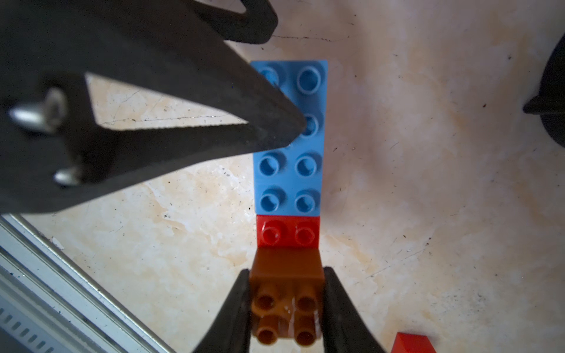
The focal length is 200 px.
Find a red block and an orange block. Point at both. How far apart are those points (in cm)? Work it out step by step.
Red block: at (281, 231), depth ≈ 9.7 cm
Orange block: at (287, 280), depth ≈ 8.3 cm
Offset across the image ≈ 1.6 cm
Depth offset = 9.7 - 8.3 = 1.4 cm
Total distance = √(offset across the image² + depth offset²) = √(1.6² + 1.4²) = 2.1 cm
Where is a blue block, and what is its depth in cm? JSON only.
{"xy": [287, 169], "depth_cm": 9.0}
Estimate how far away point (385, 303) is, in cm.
19.7
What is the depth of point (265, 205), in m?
0.094
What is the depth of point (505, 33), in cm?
14.0
